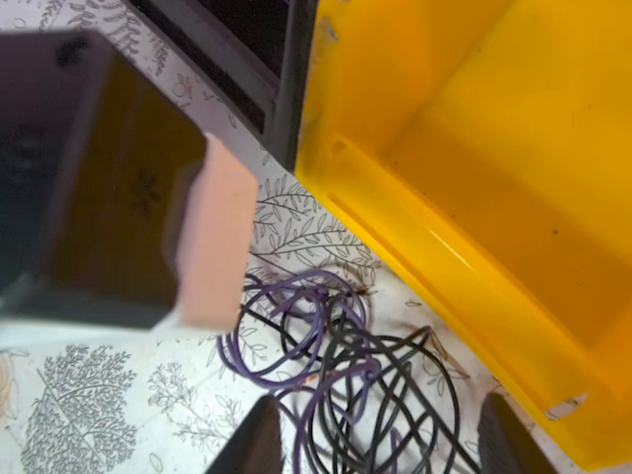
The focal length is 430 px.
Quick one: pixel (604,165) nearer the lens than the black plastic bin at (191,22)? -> yes
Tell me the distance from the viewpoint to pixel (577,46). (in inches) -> Estimated at 5.8 in.
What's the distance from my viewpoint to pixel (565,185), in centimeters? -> The depth is 14.4 cm.
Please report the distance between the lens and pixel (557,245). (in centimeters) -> Depth: 14.4 cm.
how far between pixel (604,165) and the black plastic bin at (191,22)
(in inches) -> Best guess: 6.4 in.
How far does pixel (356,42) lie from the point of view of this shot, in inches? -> Pixel (356,42) sits about 4.2 in away.
